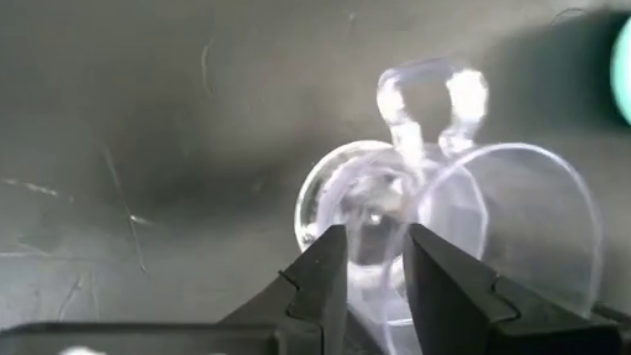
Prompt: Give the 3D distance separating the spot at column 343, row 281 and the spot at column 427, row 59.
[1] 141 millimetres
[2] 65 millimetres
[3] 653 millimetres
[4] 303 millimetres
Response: 1

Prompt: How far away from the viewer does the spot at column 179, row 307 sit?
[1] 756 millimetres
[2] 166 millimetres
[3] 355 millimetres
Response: 2

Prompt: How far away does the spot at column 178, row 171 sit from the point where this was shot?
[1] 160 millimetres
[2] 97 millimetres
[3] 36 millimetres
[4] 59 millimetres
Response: 1

